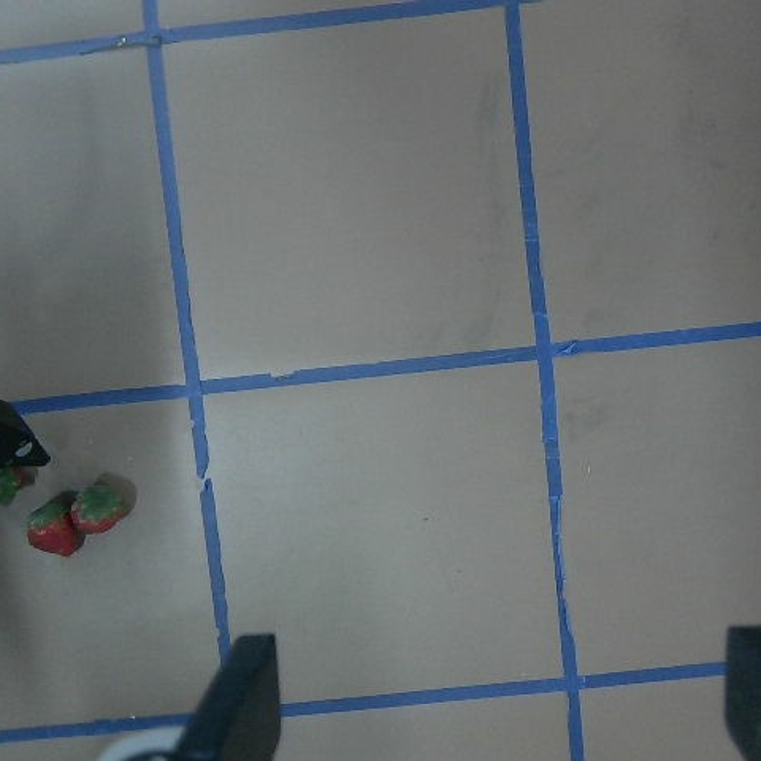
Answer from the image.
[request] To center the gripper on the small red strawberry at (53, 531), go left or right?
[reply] left
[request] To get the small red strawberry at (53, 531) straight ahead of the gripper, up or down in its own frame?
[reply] down
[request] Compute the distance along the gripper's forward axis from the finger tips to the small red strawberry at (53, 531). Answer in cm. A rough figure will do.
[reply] 32
